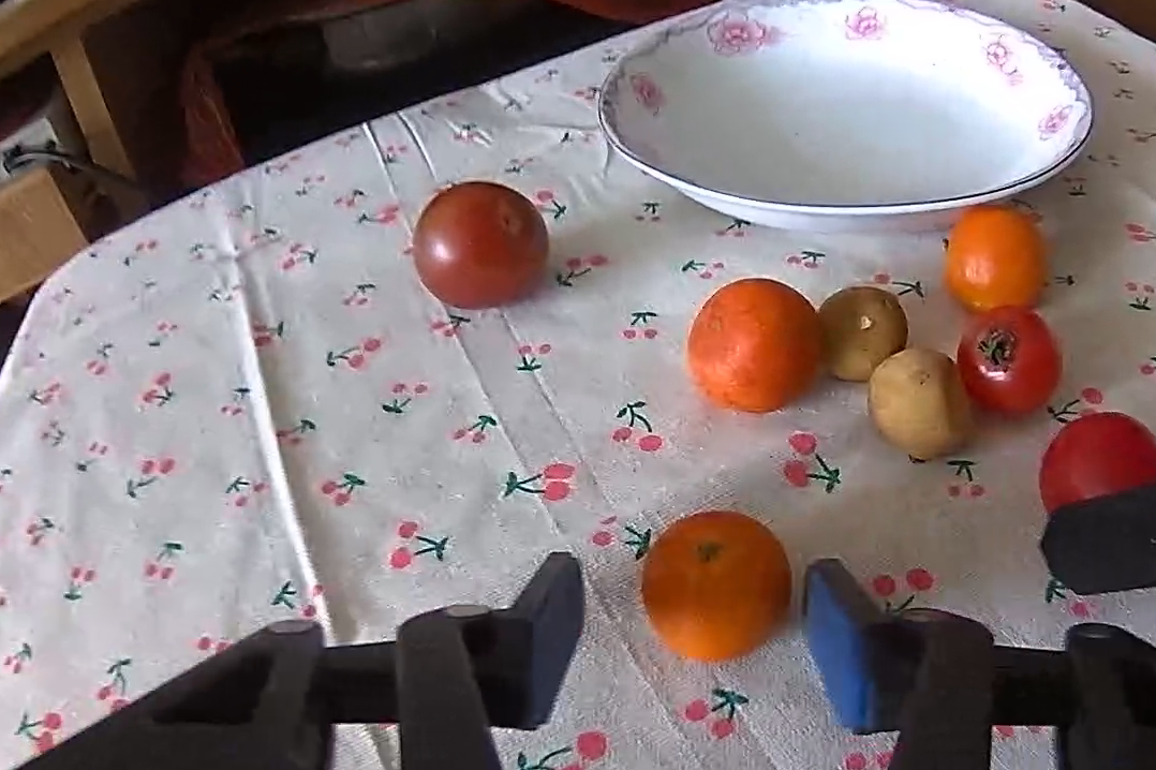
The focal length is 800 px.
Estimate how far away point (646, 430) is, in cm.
20.7
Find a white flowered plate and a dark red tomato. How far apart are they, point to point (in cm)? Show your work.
White flowered plate: pixel (1008, 44), depth ~ 29.2 cm
Dark red tomato: pixel (482, 241), depth ~ 22.4 cm
Offset across the image ~ 21.7 cm
Depth offset = 29.2 - 22.4 = 6.8 cm
Straight-line distance = sqrt(offset across the image**2 + depth offset**2) = sqrt(21.7**2 + 6.8**2) = 22.7 cm
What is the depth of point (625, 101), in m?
0.28
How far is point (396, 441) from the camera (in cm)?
21.0
